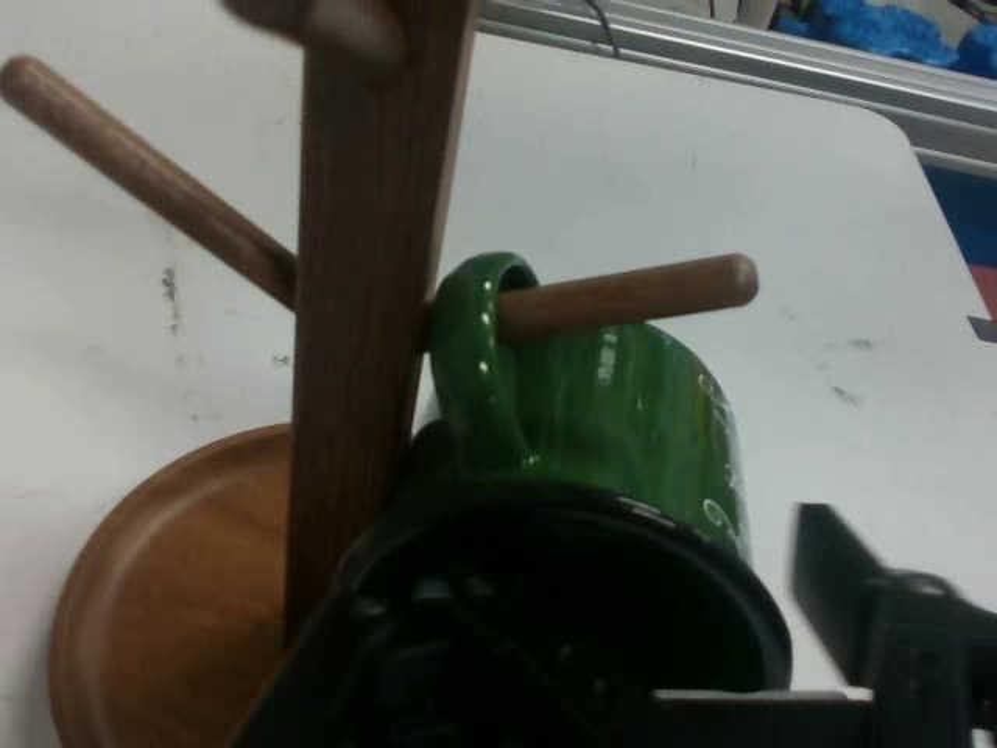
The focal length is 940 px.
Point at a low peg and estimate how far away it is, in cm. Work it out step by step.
Position in the image: (630, 301)
Opposite edges: (499, 319), (757, 276)
Span in pixels = sqrt((757 - 499)**2 + (319 - 276)**2) = 262 px
Actual span ~ 4.8 cm
Distance = focal length * actual span / span in pixels = 940 * 4.8 / 262 = 17.2 cm
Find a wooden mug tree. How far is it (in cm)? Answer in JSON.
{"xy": [366, 282], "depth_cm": 16.8}
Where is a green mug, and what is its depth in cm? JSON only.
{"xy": [623, 413], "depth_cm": 19.0}
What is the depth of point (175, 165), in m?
0.17
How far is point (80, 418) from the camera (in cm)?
34.0
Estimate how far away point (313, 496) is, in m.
0.21
